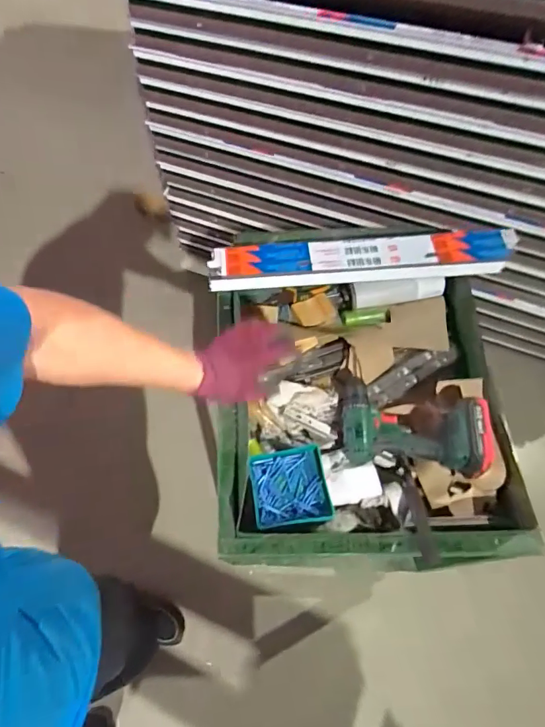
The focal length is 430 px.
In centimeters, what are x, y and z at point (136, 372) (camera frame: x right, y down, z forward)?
(-16.1, 1.2, 49.3)

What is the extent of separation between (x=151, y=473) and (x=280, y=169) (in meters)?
1.035

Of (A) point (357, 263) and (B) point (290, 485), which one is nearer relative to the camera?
(B) point (290, 485)

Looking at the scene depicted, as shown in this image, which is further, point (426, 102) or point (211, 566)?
point (211, 566)

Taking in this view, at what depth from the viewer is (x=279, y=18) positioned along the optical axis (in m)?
0.993

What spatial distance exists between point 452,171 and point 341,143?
287 mm

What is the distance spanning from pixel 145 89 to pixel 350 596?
156.8cm

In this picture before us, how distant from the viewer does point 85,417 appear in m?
1.419

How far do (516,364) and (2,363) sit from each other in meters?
1.685

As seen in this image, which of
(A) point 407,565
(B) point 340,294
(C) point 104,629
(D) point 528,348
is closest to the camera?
(C) point 104,629

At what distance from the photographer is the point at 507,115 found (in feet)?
3.317

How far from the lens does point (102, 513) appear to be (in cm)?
134.0

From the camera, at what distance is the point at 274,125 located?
118.6cm

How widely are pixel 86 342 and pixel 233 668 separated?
3.828ft

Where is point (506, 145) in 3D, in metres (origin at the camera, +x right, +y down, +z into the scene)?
(0.523, -0.490, 1.075)

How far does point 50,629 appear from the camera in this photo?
1.341ft

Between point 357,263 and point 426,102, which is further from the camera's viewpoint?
point 426,102

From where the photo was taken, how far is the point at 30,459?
4.409 feet

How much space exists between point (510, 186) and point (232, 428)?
91.2cm

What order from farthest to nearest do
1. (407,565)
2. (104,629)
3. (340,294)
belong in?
(407,565)
(340,294)
(104,629)

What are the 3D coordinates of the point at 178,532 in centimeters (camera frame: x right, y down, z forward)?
(-31.2, 55.7, 136.7)

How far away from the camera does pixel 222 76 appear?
112.3 centimetres

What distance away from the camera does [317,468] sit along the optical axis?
29.29 inches
